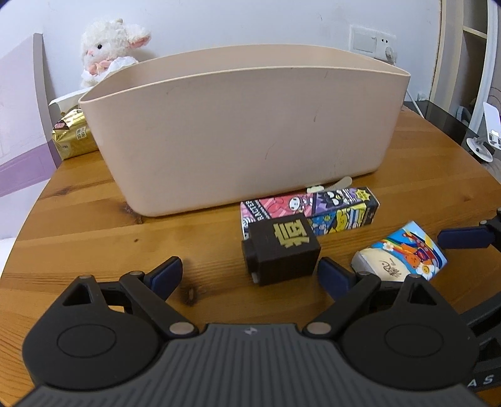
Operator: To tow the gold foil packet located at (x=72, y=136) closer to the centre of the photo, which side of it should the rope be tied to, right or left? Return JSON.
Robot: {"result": "right"}
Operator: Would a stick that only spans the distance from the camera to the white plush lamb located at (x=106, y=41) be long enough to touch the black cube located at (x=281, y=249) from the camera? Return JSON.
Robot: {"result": "yes"}
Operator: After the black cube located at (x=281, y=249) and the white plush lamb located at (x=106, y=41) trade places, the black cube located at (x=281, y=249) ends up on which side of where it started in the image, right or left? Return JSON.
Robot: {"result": "left"}
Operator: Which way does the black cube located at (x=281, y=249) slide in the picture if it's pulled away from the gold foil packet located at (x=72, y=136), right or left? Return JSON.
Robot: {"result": "right"}
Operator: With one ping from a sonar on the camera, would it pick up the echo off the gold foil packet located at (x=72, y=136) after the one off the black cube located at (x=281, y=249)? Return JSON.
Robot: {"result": "yes"}
